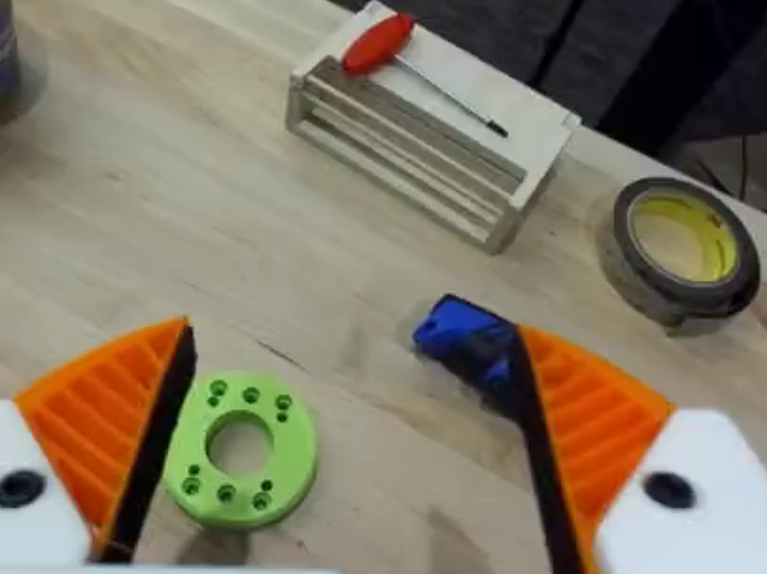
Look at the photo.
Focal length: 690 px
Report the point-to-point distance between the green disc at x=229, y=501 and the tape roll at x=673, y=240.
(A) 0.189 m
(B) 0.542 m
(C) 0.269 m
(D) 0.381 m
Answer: D
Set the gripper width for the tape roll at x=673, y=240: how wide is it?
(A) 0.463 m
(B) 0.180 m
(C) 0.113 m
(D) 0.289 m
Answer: C
